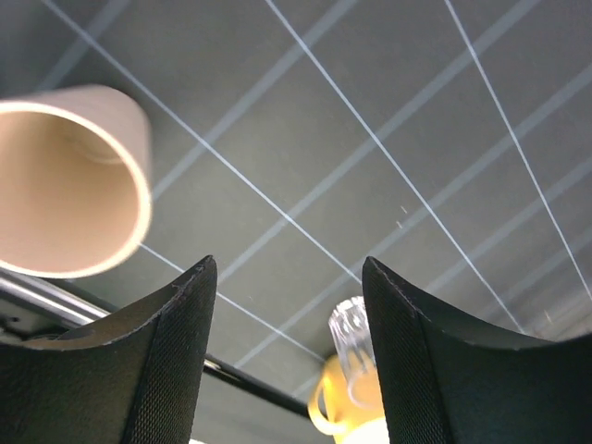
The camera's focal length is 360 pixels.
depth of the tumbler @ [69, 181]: 0.235 m
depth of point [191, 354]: 0.115 m
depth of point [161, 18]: 0.249 m
